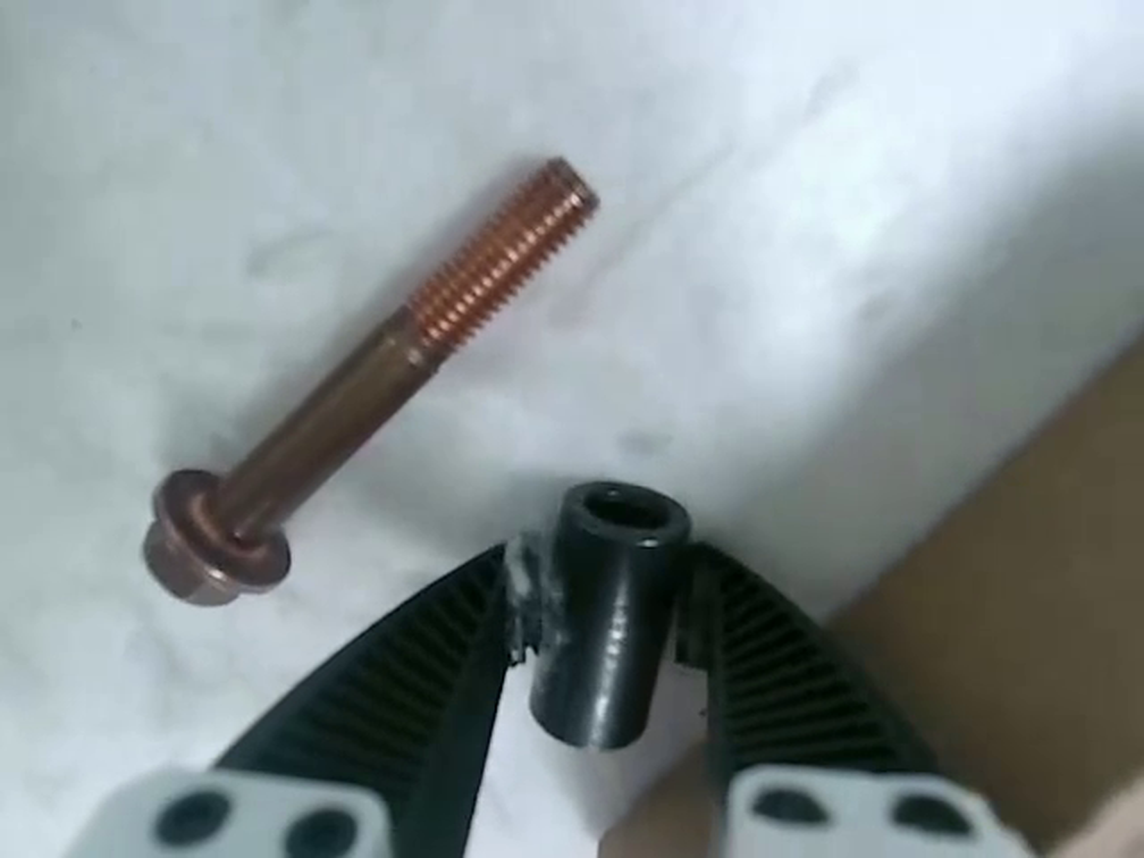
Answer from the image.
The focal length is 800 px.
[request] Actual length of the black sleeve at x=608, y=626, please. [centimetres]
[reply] 3.6 centimetres
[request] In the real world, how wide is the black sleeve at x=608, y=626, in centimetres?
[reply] 1.8 centimetres
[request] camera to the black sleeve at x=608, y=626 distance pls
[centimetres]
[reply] 10.7 centimetres
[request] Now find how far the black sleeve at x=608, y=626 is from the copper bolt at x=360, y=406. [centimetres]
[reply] 4.3 centimetres
